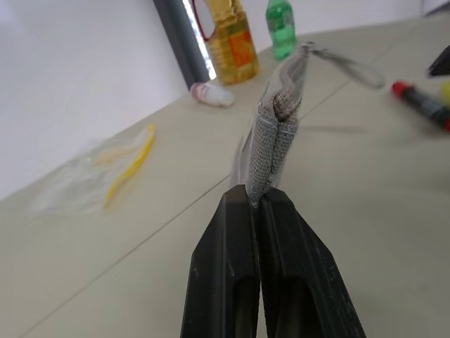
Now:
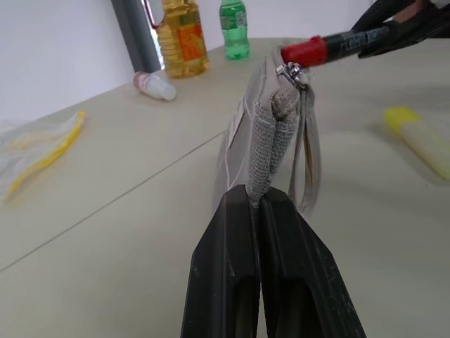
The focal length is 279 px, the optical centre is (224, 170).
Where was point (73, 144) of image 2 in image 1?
[148, 155]
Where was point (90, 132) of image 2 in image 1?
[161, 142]
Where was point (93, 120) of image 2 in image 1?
[161, 131]
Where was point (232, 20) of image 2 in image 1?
[279, 22]
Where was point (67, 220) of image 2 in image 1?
[156, 220]
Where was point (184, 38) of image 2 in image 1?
[235, 45]
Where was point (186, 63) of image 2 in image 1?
[238, 69]
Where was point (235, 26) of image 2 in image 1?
[283, 26]
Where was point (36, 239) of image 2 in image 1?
[135, 237]
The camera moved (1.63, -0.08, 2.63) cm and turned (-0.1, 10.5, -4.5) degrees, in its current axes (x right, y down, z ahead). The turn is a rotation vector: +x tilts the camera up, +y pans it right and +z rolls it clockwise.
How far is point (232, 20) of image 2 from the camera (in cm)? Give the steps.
In image 1: (279, 22)
Lens distortion: small
Without the rotation = (279, 22) rotated by (0.1, -10.5, 4.5) degrees = (238, 27)
Parallax in y = 27 - 20 = 7 px, too small to triangulate
Depth by eye: about 56.3 cm
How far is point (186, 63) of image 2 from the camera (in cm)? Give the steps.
In image 1: (238, 69)
Lens distortion: small
Without the rotation = (238, 69) rotated by (0.1, -10.5, 4.5) degrees = (195, 67)
Parallax in x = 195 - 186 = 9 px, too small to triangulate
Depth by eye: about 55.7 cm
